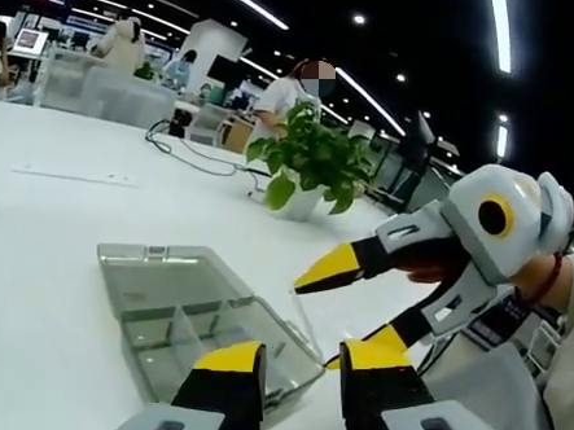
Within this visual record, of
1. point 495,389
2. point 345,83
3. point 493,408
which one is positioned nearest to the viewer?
point 493,408

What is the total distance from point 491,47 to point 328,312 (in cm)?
370.4

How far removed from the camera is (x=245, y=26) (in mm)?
4661

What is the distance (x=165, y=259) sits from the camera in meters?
0.318

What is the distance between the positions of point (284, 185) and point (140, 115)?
30.47 inches

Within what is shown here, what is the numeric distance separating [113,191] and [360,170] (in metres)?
0.604

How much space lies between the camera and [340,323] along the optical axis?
0.401 metres

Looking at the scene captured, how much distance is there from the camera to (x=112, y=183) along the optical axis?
18.43 inches

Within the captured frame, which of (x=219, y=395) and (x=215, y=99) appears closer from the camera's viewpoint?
(x=219, y=395)

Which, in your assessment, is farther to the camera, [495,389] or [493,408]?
[495,389]

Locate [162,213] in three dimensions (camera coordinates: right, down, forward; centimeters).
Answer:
(-23.0, -0.5, 46.9)

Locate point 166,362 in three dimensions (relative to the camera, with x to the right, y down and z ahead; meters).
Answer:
(-0.114, 0.135, 0.209)

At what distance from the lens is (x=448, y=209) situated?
0.176 meters

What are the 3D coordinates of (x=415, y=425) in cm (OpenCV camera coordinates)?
(3.1, 5.3, 4.7)

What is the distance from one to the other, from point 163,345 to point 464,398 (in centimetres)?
31.7

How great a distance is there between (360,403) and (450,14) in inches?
144.67

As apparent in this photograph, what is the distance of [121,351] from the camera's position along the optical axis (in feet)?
0.631

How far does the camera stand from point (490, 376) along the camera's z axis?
194mm

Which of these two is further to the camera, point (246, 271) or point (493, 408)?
point (246, 271)

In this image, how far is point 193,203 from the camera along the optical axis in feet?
1.874

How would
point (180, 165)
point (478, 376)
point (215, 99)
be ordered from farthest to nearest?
point (215, 99) → point (180, 165) → point (478, 376)

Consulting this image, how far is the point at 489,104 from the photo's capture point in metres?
3.263

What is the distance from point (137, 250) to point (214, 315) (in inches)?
4.99
